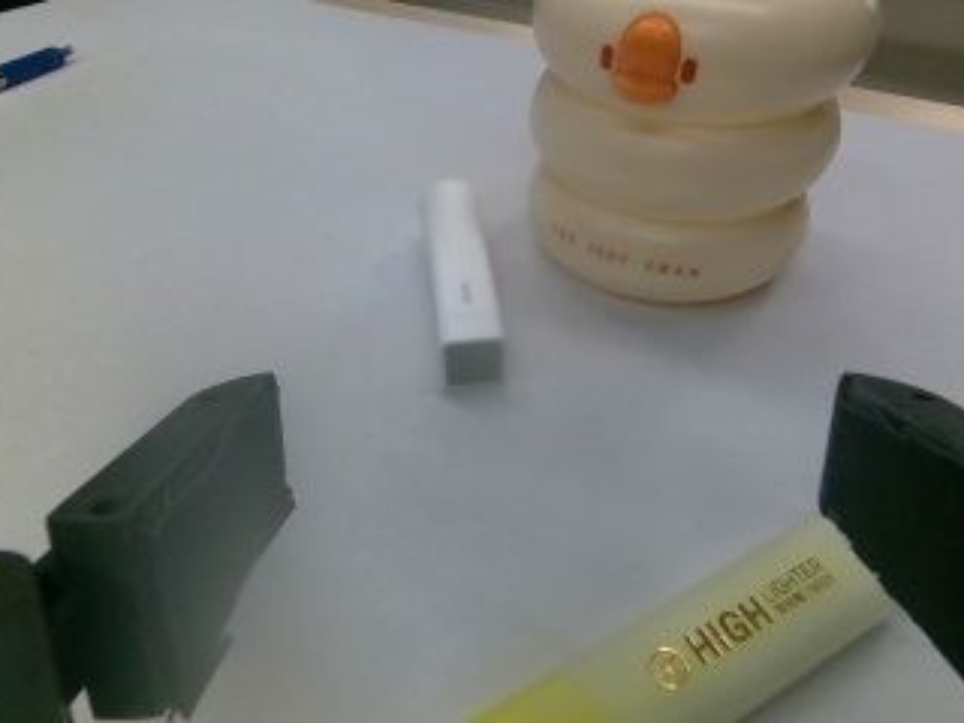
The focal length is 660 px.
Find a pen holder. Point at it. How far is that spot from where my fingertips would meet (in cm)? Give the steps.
Where the fingertips would meet: at (547, 398), depth: about 11.2 cm
Pen holder: at (685, 106), depth: about 17.8 cm
Ahead = object depth - fingertip depth = 17.8 - 11.2 = 6.6 cm
Right of the fingertips: about 4.3 cm
Down from the fingertips: about -7.6 cm
Total distance = sqrt(ahead^2 + right^2 + down^2) = sqrt(6.6^2 + 4.3^2 + (-7.6)^2) = 10.9 cm
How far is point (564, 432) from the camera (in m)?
0.187
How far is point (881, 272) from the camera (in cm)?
24.5
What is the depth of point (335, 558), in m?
0.158
